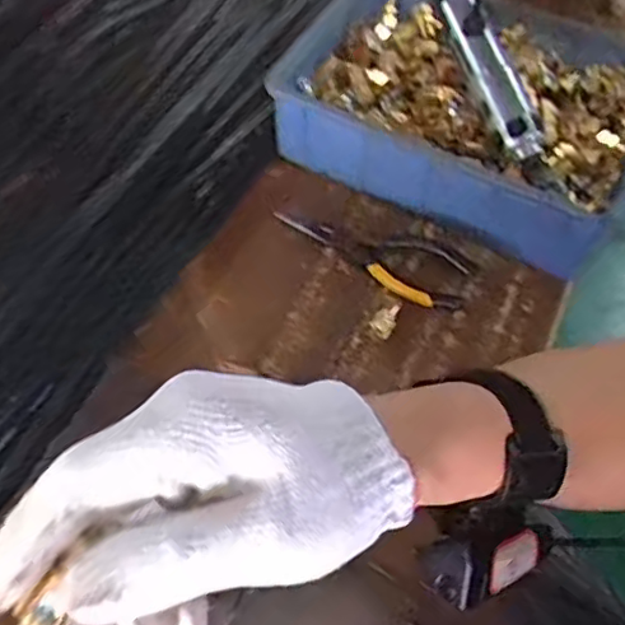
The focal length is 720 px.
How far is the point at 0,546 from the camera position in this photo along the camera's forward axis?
23.0 centimetres

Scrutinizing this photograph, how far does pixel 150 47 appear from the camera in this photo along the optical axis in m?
0.677

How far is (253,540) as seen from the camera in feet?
0.757

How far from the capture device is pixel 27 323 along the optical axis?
1.722 feet

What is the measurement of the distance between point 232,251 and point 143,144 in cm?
12.2

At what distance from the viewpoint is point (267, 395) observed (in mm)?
261

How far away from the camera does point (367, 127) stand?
0.572 meters

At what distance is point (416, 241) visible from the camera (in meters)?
0.586

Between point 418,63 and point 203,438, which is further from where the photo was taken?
point 418,63

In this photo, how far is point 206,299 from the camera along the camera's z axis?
0.562 meters

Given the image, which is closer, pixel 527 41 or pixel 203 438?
pixel 203 438

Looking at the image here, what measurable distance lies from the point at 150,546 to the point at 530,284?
0.431 meters

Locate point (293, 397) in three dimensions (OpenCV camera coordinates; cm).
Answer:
(-0.7, 3.1, 26.5)

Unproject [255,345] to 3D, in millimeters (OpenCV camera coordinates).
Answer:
(-43, 25, 542)

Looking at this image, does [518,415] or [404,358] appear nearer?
[518,415]

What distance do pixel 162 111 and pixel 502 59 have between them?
0.936 feet

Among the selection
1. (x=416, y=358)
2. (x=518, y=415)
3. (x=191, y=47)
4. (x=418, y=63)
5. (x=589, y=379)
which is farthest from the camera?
(x=191, y=47)

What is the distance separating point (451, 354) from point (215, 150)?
0.853ft

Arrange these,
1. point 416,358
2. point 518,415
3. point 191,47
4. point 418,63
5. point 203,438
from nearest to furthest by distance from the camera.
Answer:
point 203,438
point 518,415
point 416,358
point 418,63
point 191,47

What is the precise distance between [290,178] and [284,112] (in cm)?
6.1

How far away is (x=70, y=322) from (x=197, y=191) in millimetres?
152

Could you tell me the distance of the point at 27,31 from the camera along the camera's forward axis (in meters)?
0.702

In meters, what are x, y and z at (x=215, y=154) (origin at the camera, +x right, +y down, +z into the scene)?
(-0.082, -0.133, 0.610)
